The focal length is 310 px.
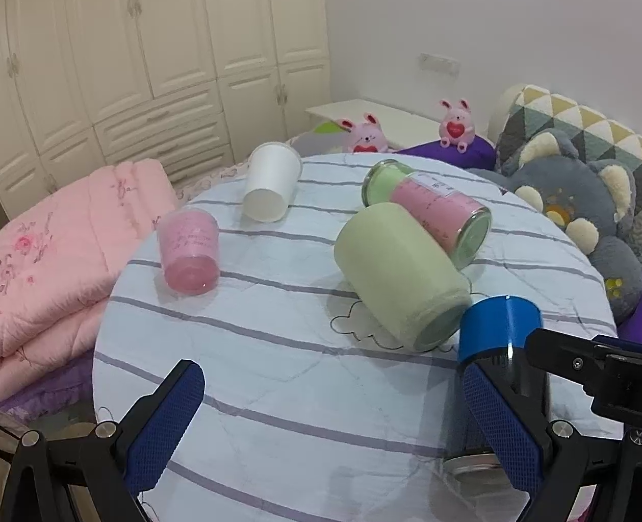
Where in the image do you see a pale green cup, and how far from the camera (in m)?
(400, 273), 0.206 m

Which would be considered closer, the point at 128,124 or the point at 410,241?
the point at 410,241

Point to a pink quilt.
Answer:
(33,268)

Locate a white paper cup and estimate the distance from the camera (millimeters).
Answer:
(270, 181), 342 millimeters

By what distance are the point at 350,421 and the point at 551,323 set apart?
7.65 inches

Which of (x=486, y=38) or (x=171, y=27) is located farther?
(x=171, y=27)

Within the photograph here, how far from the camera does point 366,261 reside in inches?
8.88

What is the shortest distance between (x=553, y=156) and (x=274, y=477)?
915 mm

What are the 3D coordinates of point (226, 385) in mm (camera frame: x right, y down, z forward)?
(-71, 92, 215)

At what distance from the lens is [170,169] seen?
171.7 cm

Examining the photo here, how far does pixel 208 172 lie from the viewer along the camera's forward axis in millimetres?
1866

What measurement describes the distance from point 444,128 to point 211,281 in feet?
2.761

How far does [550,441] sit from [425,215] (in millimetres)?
241

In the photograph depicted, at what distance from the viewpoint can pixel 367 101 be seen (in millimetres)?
1693

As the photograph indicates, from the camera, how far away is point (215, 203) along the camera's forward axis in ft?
1.358

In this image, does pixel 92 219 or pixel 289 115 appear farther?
pixel 289 115

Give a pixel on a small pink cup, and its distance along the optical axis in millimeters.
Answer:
(188, 250), 263 millimeters

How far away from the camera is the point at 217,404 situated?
0.202 m

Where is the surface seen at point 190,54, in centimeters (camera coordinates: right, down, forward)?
(-74.2, -117.0, 138.7)

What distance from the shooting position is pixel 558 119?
68.0cm

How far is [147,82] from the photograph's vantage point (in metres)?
1.352
